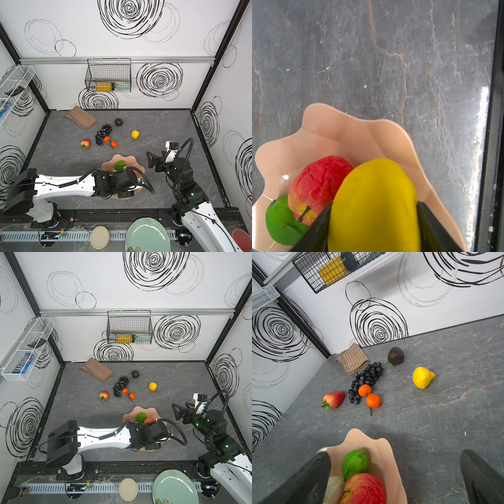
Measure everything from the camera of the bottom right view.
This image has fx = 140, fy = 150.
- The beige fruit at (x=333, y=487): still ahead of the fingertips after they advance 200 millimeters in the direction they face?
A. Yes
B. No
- B
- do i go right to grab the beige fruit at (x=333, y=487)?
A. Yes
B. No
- B
